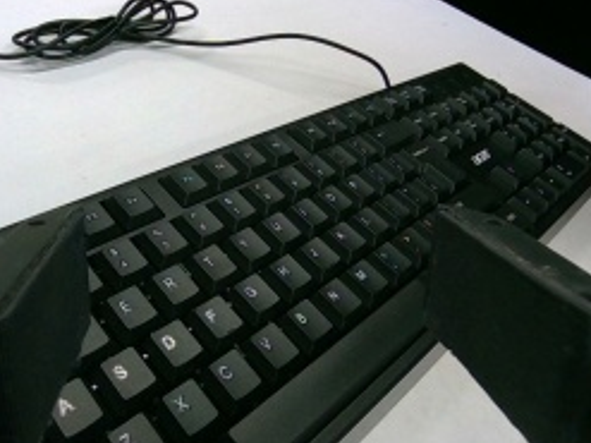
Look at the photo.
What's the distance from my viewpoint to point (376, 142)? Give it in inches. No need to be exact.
About 12 in.
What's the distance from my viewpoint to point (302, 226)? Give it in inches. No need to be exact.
About 9 in.
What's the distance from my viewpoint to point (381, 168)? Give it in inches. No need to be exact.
About 11 in.
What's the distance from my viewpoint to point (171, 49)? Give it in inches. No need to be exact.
About 14 in.
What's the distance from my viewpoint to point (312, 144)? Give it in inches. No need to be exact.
About 11 in.
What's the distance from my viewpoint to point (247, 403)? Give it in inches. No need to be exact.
About 7 in.
